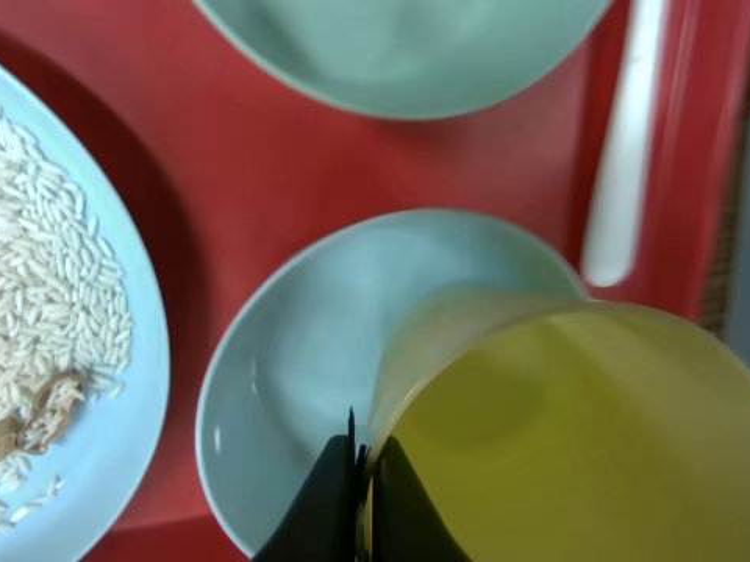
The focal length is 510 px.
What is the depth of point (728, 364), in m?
0.100
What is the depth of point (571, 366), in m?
0.139
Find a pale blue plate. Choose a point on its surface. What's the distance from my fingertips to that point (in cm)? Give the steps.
Where the fingertips would meet: at (362, 461), depth ≈ 9.5 cm
Pale blue plate: at (292, 372), depth ≈ 17.1 cm
Ahead = object depth - fingertip depth = 17.1 - 9.5 = 7.6 cm
Right of the fingertips ≈ -2.4 cm
Down from the fingertips ≈ -0.3 cm
Distance = √(ahead² + right² + down²) = √(7.6² + (-2.4)² + (-0.3)²) = 8.0 cm
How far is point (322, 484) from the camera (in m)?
0.073
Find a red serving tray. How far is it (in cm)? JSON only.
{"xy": [247, 170], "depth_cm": 15.6}
